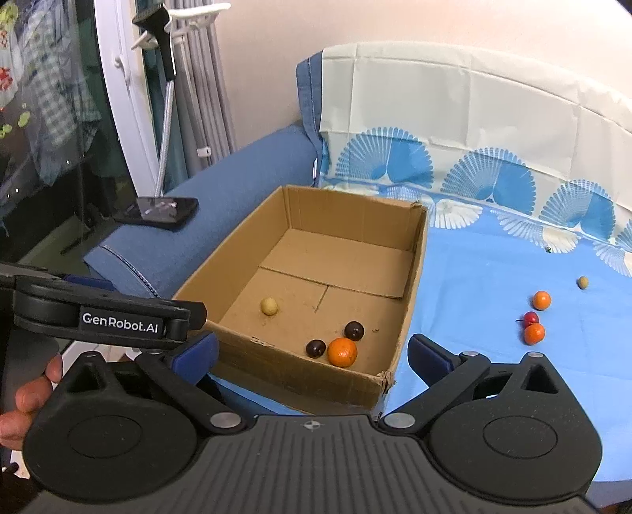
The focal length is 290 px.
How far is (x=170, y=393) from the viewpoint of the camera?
0.214 feet

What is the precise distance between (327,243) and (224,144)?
77.4 cm

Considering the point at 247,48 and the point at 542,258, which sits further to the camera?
the point at 247,48

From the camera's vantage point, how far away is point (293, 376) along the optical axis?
0.304 meters

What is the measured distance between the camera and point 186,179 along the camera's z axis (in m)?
0.951

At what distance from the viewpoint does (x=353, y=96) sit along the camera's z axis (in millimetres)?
690

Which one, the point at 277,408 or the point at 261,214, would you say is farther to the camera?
the point at 261,214

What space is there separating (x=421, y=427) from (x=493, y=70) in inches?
31.72

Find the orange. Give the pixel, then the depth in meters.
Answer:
(342, 352), 0.356 meters

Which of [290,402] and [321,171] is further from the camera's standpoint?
[321,171]

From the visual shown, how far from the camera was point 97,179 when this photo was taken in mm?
1364

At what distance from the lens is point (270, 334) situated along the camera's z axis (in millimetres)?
424

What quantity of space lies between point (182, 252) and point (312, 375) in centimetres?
27.2

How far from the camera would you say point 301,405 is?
0.343 meters

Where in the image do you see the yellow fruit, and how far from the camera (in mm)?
(269, 305), 441 mm

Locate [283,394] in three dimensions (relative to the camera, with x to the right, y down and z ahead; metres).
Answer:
(-0.036, 0.159, 0.343)

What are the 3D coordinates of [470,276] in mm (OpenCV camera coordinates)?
(303, 21, 514)

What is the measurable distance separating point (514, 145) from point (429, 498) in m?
0.802

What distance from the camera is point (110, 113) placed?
835 mm
